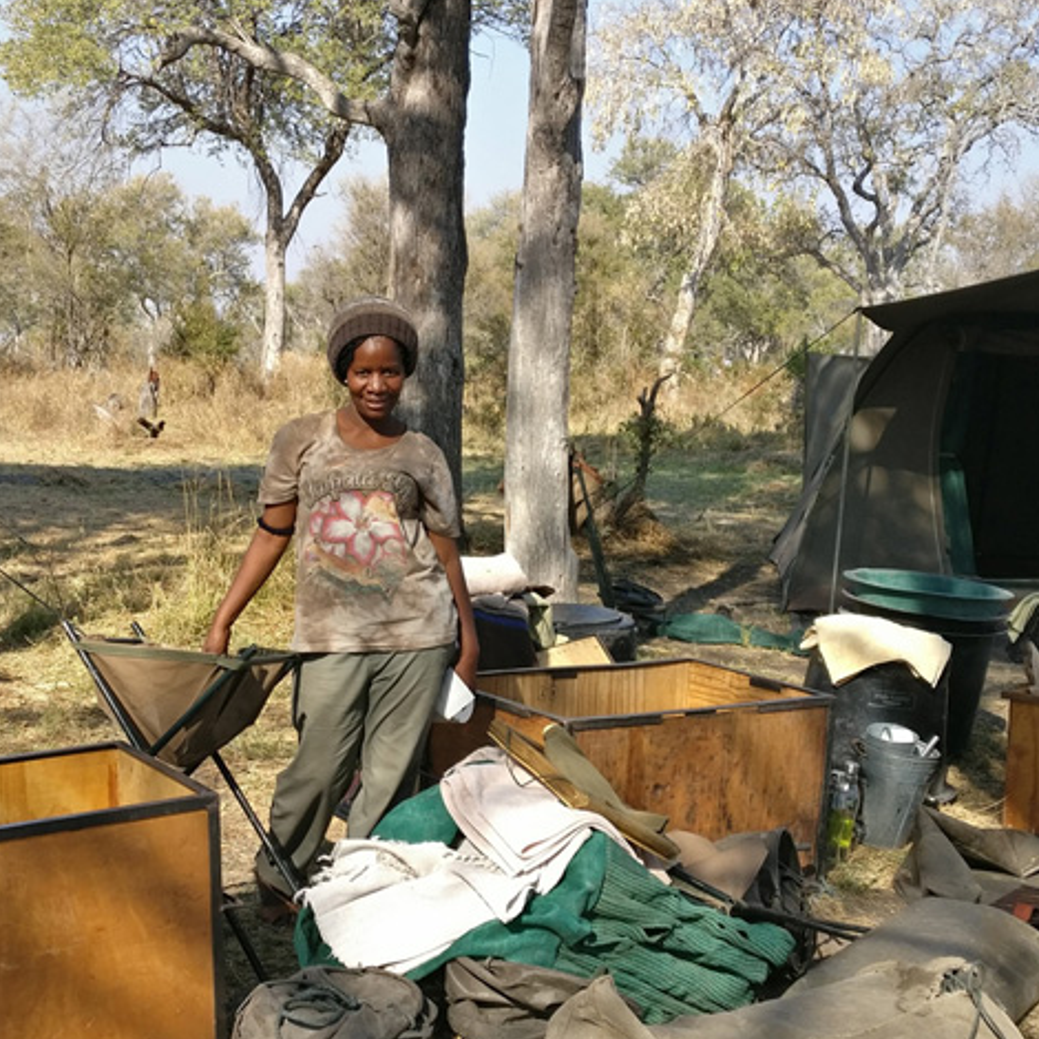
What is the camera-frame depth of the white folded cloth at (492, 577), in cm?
615.6
